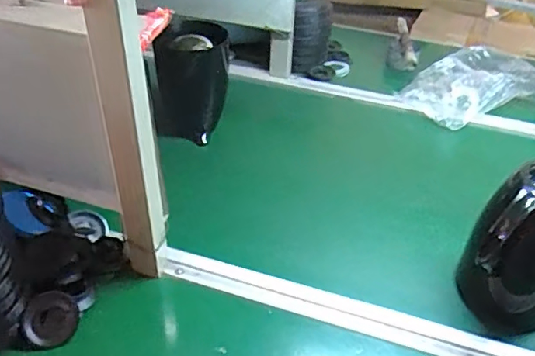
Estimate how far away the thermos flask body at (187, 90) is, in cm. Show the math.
Edge pixels: (199, 19), (199, 146)
Real span ~ 22.7 cm
Span in the image = 146 - 19 = 127 px
Focal length ~ 510 px
Distance = focal length * real span / span in the image = 510 * 22.7 / 127 = 91.2 cm
